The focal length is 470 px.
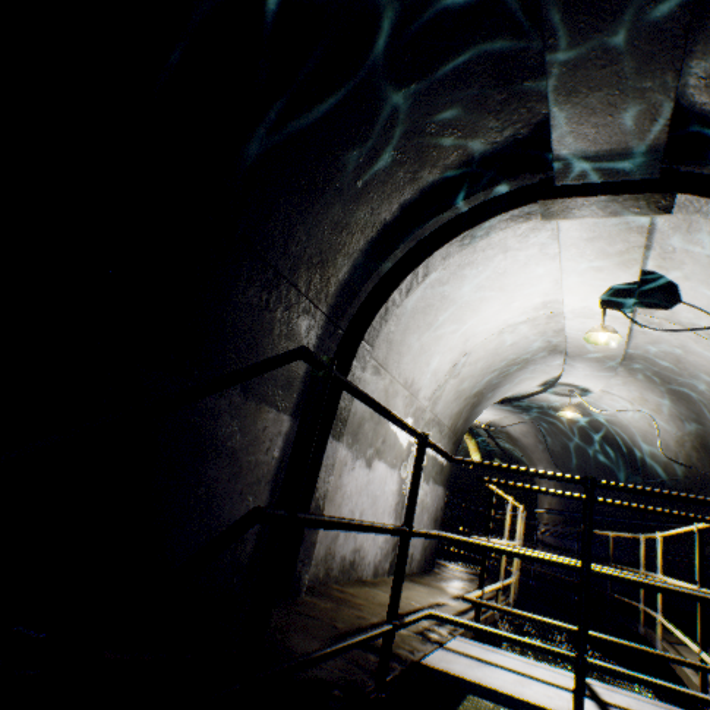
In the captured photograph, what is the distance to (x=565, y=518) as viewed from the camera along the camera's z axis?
39.0 feet

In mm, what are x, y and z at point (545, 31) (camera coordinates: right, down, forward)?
(1194, -2029, 2768)

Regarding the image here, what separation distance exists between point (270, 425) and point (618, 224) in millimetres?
3690

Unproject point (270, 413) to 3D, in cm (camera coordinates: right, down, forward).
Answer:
(-65, 45, 371)

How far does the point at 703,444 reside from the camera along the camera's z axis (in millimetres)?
7564

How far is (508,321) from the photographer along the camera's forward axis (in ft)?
21.5

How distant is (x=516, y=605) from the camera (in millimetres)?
11264

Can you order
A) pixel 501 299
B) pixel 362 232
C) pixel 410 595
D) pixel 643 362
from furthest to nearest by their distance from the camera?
pixel 643 362, pixel 501 299, pixel 410 595, pixel 362 232

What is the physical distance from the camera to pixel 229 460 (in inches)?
132

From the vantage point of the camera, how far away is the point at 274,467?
3.83m

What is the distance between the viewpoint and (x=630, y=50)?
2.74m

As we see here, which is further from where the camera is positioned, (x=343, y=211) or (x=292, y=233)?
(x=343, y=211)

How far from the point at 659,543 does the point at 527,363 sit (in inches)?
128

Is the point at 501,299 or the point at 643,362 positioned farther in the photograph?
the point at 643,362

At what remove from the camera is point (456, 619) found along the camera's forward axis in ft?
9.68

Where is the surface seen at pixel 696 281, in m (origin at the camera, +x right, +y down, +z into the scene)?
(3.64, -0.78, 4.77)

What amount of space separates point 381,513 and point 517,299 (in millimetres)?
3237

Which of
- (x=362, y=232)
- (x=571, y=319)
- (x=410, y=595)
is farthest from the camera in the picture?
(x=571, y=319)

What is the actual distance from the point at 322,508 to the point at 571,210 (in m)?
3.44

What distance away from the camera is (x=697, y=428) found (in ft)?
24.7

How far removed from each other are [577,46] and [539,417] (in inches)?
407

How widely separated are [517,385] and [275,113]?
7588 mm
